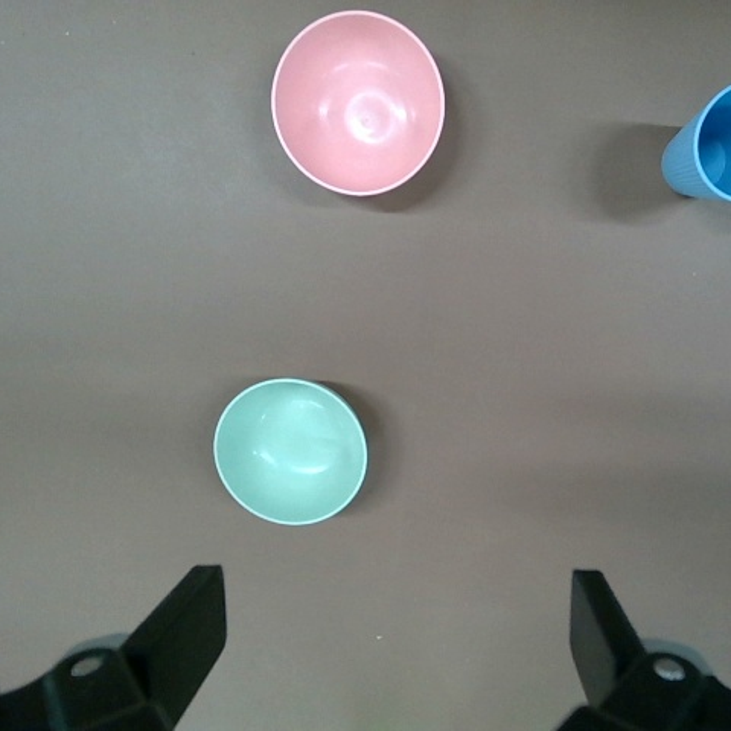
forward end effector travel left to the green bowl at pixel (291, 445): 39 cm
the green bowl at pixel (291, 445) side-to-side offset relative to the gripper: left by 13 cm
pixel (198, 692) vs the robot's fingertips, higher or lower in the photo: lower
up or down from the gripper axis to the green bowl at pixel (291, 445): down
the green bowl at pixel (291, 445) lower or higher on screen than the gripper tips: higher
